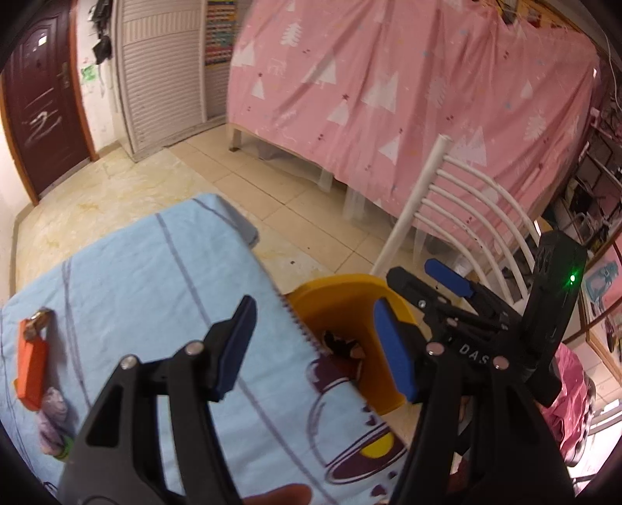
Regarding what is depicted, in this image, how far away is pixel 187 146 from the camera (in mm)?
1743

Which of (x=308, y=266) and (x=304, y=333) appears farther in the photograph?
(x=308, y=266)

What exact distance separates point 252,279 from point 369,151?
3.532 ft

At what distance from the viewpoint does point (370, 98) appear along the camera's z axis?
3.313ft

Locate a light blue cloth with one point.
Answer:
(128,272)

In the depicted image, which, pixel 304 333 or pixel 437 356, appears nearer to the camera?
pixel 437 356

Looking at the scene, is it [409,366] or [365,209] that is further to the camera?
[365,209]

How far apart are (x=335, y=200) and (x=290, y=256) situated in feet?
1.76

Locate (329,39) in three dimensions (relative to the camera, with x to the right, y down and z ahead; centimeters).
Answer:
(8.1, -108.5, 91.3)

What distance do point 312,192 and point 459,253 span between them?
1.00m

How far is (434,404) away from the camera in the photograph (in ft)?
0.16

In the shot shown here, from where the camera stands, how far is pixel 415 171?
3.452ft

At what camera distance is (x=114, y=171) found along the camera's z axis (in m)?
1.43

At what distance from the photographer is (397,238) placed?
53.7 cm

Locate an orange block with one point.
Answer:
(33, 369)

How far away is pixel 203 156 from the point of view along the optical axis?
166.1cm

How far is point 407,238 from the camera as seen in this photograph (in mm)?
1295

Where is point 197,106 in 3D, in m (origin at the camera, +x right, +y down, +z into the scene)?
(-1.067, -1.268, 1.729)

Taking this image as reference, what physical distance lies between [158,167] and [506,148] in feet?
7.37
